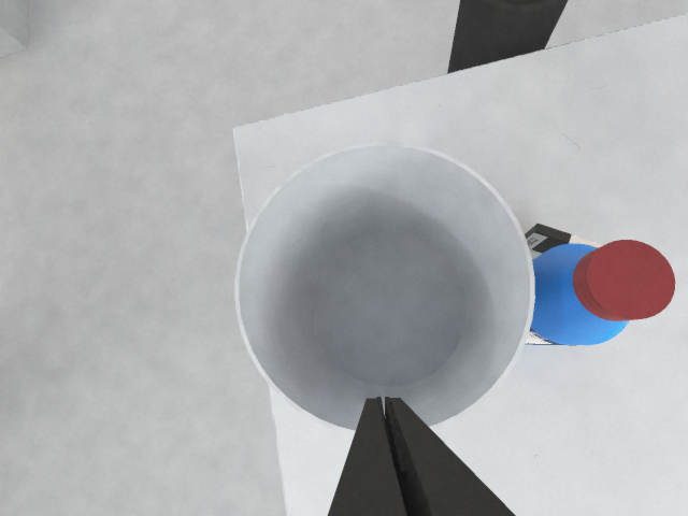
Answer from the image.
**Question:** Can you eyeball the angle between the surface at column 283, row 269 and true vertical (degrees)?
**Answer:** approx. 2 deg

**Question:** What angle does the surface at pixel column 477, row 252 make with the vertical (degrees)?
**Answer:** approx. 2 deg

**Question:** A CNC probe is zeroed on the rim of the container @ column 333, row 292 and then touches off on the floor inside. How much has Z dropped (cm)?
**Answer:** approx. 13 centimetres

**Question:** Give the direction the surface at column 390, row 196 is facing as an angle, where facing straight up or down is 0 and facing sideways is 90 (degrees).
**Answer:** approx. 88 deg

